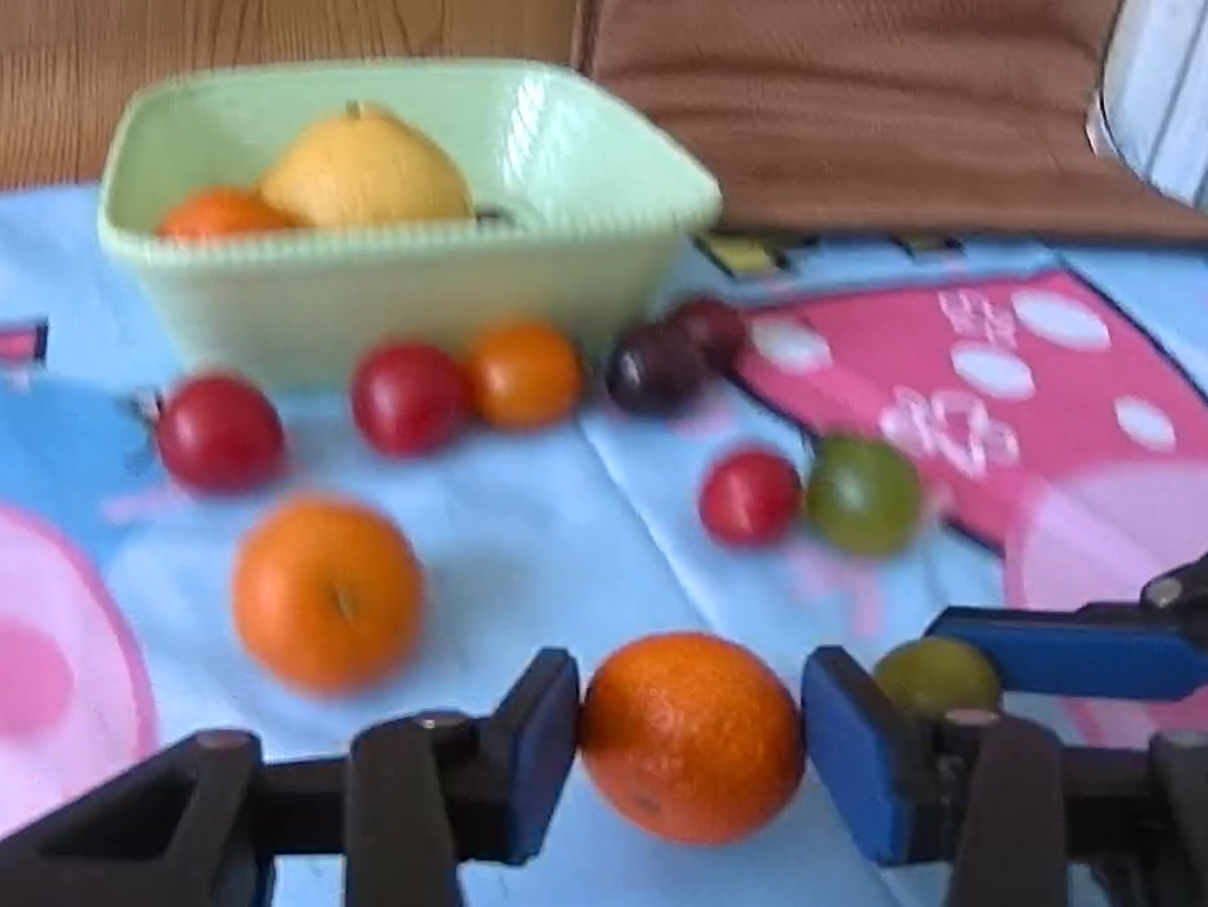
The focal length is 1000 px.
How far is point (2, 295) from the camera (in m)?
0.265
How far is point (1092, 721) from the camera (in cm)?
20.5
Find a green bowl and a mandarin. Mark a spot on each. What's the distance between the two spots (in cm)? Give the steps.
Green bowl: pixel (402, 295), depth ≈ 23.1 cm
Mandarin: pixel (690, 735), depth ≈ 13.4 cm
Difference in the image plane ≈ 10.4 cm
Depth difference = 23.1 - 13.4 = 9.7 cm
Distance = sqrt(difference in the image plane^2 + depth difference^2) = sqrt(10.4^2 + 9.7^2) = 14.2 cm
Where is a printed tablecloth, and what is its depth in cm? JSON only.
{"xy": [947, 378], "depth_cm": 31.7}
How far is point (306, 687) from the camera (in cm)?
17.2
